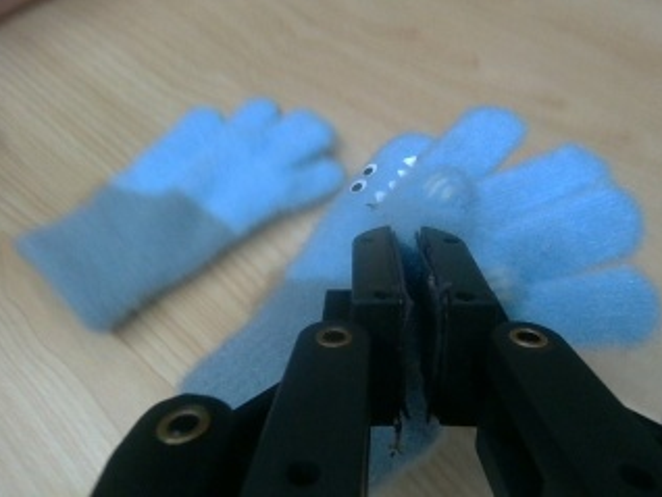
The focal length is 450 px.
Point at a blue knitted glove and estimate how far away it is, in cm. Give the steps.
Location: (238, 169)
Edges: (49, 282), (316, 117)
Size in pixels = √((316 - 49)² + (282 - 117)²) = 314 px
True size ≈ 12.9 cm
Depth = focal length · true size / size in pixels = 450 · 12.9 / 314 = 18.5 cm
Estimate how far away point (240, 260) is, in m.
0.19
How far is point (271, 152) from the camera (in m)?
0.20
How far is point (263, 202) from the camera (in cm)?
18.7
